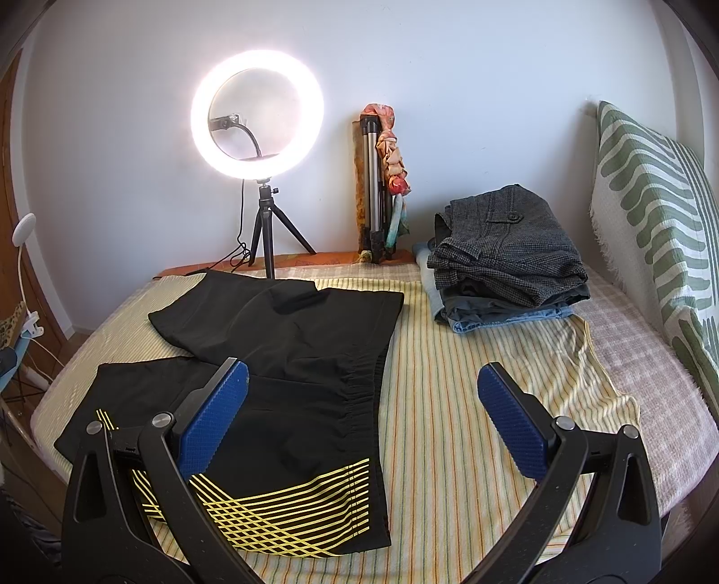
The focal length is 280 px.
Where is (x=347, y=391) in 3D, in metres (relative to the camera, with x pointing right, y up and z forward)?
(-0.015, -0.101, 0.271)

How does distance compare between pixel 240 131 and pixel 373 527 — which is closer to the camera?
pixel 373 527

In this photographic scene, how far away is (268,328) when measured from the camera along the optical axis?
351mm

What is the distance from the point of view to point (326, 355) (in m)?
0.310

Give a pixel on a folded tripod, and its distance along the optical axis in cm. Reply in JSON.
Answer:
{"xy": [377, 179], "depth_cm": 48.5}

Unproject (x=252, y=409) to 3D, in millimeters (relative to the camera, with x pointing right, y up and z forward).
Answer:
(-111, -119, 247)

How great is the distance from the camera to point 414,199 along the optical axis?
560mm

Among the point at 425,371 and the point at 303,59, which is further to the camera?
the point at 303,59

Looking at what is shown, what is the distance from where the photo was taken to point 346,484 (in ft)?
0.613

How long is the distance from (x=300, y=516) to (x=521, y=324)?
1.181 ft

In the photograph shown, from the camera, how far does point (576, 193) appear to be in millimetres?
506

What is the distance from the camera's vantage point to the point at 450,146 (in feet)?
1.618

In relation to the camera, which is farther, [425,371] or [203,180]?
[203,180]

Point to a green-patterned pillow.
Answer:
(660, 216)

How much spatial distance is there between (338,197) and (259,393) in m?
0.436

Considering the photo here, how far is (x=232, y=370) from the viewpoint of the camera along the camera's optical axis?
0.093 meters

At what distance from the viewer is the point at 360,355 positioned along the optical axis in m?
0.309

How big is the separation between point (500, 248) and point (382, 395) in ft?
0.748

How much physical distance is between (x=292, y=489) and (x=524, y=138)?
28.02 inches
